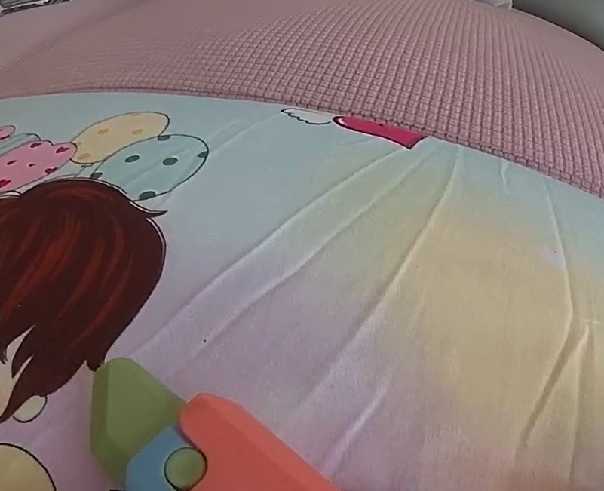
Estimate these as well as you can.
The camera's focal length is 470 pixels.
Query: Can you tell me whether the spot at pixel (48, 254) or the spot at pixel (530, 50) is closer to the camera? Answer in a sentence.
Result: Between the spot at pixel (48, 254) and the spot at pixel (530, 50), the lens is nearest to the spot at pixel (48, 254).
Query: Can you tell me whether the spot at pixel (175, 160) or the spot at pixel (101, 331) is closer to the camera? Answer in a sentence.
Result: Between the spot at pixel (175, 160) and the spot at pixel (101, 331), the lens is nearest to the spot at pixel (101, 331).
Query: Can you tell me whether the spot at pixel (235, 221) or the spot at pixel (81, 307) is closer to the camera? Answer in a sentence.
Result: Between the spot at pixel (235, 221) and the spot at pixel (81, 307), the lens is nearest to the spot at pixel (81, 307).
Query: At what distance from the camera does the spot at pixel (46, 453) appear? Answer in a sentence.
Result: The camera sees the spot at pixel (46, 453) at a depth of 0.120 m.
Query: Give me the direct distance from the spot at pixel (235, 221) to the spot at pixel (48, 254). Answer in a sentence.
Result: In the real scene, the spot at pixel (235, 221) and the spot at pixel (48, 254) are separated by 0.082 m, point to point.
